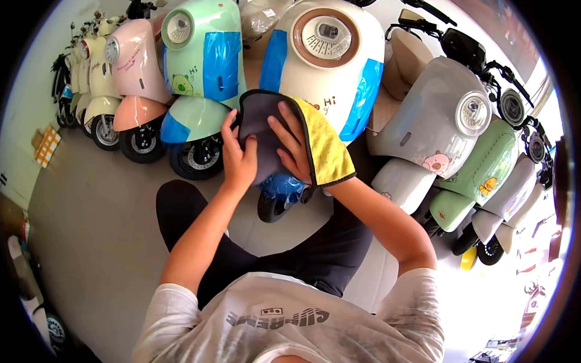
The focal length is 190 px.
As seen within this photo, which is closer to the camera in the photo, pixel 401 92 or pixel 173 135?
pixel 173 135

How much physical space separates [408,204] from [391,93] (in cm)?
62.1

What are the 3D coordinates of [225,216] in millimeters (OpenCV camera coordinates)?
(-132, 70, 357)

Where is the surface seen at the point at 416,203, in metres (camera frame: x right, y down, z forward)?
(0.549, 0.093, 0.678)

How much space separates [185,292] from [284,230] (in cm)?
72.2

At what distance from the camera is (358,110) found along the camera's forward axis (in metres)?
0.500

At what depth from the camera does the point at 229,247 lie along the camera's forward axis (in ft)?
1.646

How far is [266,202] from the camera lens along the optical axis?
72.0 cm

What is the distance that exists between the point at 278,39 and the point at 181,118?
22.41 inches

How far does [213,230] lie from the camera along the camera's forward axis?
0.343 metres

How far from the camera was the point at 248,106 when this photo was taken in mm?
312

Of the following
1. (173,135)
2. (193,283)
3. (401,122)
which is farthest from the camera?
(173,135)

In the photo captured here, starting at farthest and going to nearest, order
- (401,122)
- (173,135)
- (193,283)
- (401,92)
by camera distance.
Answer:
(401,92) > (173,135) > (401,122) > (193,283)

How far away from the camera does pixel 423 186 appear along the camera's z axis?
2.003 ft

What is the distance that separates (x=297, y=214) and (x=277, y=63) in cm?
75.3

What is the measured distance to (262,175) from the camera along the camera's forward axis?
464 mm

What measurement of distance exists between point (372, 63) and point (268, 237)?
0.894 meters

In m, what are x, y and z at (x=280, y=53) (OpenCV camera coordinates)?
(-0.023, -0.357, 0.434)

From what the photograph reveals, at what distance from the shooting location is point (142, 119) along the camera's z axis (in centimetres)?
85.1

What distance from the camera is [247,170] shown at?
1.157ft

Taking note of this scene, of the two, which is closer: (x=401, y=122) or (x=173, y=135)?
(x=401, y=122)

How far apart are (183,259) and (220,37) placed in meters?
0.673
